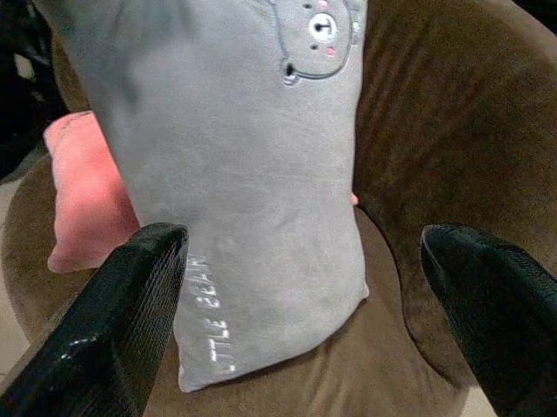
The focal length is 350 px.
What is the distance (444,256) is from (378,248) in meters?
0.502

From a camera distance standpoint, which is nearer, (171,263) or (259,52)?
(171,263)

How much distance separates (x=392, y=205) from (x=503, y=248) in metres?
0.523

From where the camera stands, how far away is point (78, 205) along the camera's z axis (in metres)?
0.382

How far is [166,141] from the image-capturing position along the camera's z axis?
0.871 ft

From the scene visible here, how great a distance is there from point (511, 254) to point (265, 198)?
0.236m

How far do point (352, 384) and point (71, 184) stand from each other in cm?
39.9

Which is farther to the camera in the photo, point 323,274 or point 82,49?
point 323,274

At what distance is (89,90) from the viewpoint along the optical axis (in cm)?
26.0

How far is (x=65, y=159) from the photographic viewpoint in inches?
16.79

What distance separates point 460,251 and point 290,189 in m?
0.229

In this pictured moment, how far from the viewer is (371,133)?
0.583 meters

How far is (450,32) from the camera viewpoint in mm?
516

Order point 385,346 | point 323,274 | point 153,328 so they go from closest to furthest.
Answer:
point 153,328
point 323,274
point 385,346

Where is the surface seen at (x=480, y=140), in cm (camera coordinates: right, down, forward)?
(26.7, -8.7, 46.4)

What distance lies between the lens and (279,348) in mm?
371

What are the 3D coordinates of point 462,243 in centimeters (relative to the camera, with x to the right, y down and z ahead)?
(4.4, 0.9, 8.5)

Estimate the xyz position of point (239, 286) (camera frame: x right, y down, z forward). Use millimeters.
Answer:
(-35, 74, 325)

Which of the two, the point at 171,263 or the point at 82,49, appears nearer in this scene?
the point at 171,263

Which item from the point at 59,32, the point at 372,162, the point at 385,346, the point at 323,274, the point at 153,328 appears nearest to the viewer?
the point at 153,328

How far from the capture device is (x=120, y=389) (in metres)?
0.062

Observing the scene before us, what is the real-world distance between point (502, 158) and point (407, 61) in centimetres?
21.1

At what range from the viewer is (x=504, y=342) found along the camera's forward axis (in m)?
0.071
